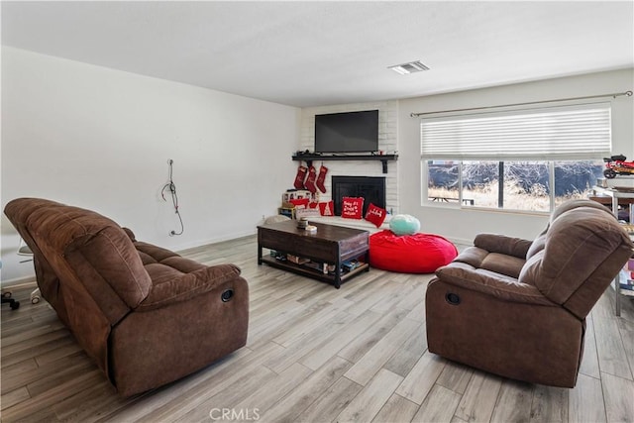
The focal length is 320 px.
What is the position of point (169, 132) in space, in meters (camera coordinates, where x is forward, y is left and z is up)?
(4.54, 2.06, 1.11)

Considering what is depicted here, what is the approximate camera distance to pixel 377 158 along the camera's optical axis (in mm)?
5676

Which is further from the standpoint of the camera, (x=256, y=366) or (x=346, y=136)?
(x=346, y=136)

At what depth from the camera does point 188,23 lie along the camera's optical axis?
8.72 feet

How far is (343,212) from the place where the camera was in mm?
5973

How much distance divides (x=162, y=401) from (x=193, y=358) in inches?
9.4

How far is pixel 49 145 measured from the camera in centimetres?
351

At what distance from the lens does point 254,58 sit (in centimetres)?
351

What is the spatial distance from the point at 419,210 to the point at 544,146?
1939mm

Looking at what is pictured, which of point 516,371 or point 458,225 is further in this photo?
point 458,225

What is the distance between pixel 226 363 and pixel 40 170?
312cm

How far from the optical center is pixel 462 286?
185 cm

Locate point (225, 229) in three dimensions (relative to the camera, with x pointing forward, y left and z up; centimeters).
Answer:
(538, 152, -30)

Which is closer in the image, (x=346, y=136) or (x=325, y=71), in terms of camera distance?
(x=325, y=71)

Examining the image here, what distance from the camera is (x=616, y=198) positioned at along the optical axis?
2934 millimetres

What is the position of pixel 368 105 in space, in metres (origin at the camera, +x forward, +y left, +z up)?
(5.86, -0.92, 1.92)

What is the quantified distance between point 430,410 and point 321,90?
445 centimetres

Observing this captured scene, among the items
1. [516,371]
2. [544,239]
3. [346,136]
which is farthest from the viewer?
[346,136]

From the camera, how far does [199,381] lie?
1843 millimetres

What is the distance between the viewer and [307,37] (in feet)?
9.50

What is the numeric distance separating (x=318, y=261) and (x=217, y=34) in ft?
7.63

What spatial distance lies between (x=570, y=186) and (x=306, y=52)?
12.6 feet

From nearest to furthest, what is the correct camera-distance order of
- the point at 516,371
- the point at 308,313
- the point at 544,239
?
the point at 516,371, the point at 544,239, the point at 308,313
